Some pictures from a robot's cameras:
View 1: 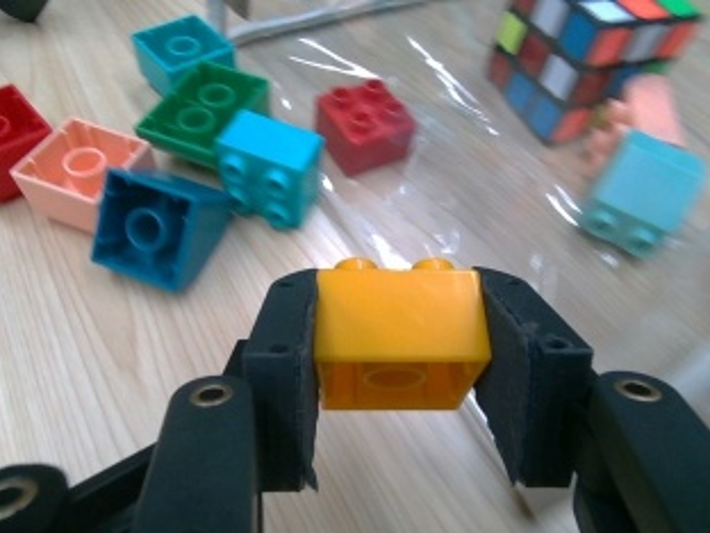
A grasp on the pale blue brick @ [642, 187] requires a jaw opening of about 1.3 in.
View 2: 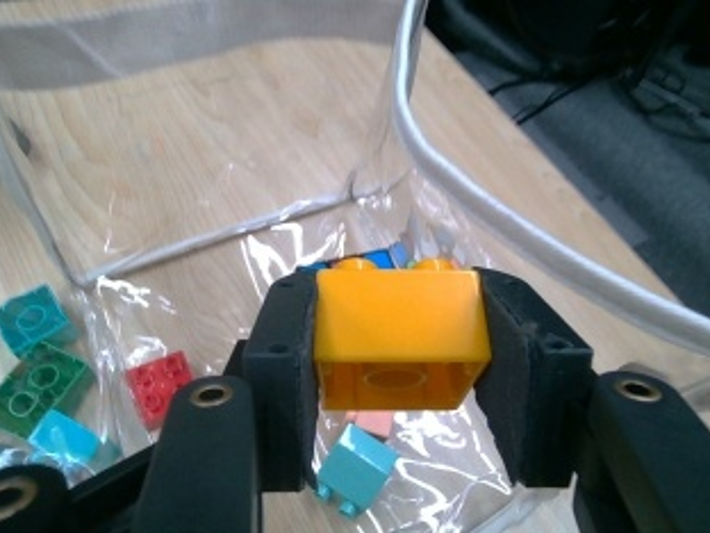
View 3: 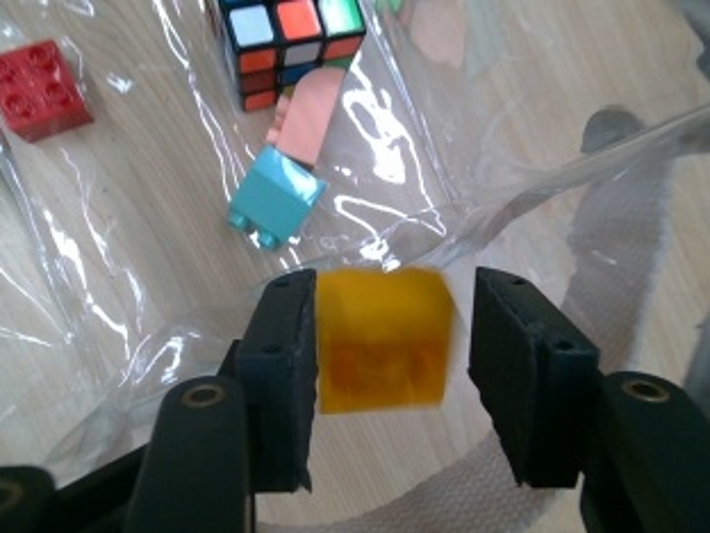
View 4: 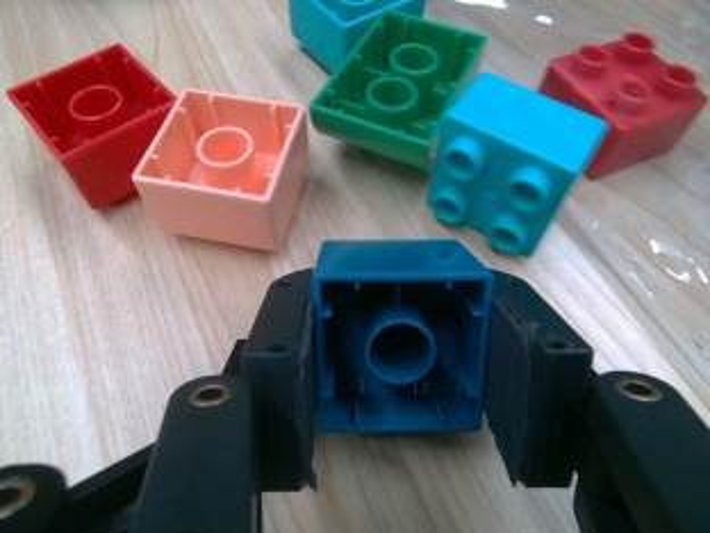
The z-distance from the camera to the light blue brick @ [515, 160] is 4.2 in.
